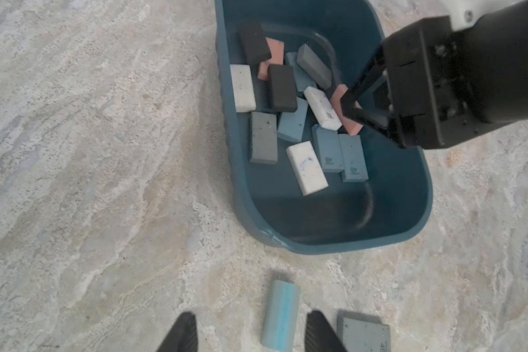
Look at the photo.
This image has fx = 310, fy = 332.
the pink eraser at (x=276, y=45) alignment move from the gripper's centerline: 2 centimeters to the right, 3 centimeters up
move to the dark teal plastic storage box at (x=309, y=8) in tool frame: 6 centimeters to the right, 6 centimeters up, 30 centimeters forward
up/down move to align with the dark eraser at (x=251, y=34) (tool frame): 4 centimeters up
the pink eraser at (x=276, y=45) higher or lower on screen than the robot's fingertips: Higher
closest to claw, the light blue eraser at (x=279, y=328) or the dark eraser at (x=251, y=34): The light blue eraser
